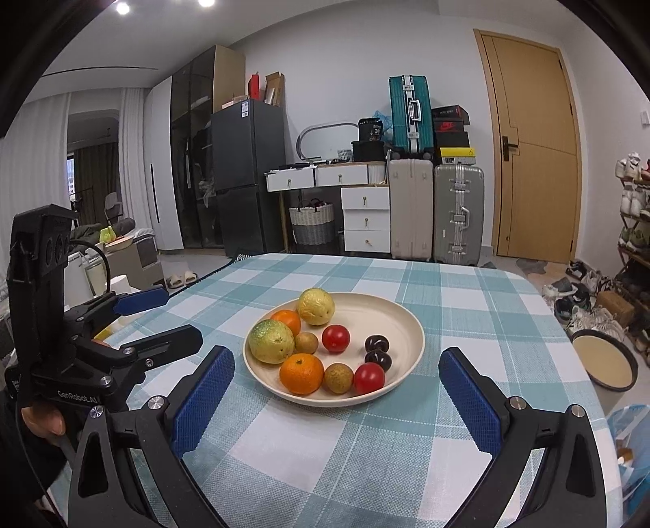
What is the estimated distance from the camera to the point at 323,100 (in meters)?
1.730

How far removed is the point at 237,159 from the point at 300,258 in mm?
1668

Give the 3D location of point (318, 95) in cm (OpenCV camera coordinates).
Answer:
(-15.7, -160.3, 171.7)

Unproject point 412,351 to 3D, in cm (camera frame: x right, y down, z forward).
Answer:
(7.6, 7.0, 23.4)

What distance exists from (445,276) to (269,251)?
177.6 cm

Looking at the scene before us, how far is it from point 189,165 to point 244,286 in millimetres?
2437

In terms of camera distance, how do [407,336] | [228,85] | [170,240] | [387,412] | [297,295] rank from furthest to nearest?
[170,240] → [228,85] → [297,295] → [407,336] → [387,412]

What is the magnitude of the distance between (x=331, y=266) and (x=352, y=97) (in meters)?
1.871

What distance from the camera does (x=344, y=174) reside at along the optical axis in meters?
1.610

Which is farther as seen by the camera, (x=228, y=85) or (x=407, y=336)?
(x=228, y=85)

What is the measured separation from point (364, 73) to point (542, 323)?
2.173m

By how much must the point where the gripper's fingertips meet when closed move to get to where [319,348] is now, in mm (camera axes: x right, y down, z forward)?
(-20, 38, 135)

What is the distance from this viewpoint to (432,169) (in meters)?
1.372

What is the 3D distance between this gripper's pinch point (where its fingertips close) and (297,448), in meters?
0.098

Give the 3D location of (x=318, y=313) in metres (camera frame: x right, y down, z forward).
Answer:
(-0.021, 0.038, 0.287)

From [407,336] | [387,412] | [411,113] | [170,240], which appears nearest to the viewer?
[387,412]

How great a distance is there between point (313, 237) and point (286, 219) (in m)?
0.347

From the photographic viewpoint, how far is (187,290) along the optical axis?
0.448 metres

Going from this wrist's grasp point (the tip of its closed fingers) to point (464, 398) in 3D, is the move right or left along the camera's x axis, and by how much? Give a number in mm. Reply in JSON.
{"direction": "right", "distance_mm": 47}

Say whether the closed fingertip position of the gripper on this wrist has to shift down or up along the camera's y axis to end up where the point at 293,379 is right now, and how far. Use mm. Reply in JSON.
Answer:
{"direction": "down", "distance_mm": 46}

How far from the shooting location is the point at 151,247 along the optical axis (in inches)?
52.97

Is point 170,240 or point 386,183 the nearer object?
point 386,183

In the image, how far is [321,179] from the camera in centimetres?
167.3

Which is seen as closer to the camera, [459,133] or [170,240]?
[459,133]

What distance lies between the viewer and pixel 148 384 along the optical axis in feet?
0.671

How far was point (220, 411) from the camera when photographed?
0.186 m

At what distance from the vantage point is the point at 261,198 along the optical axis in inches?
72.28
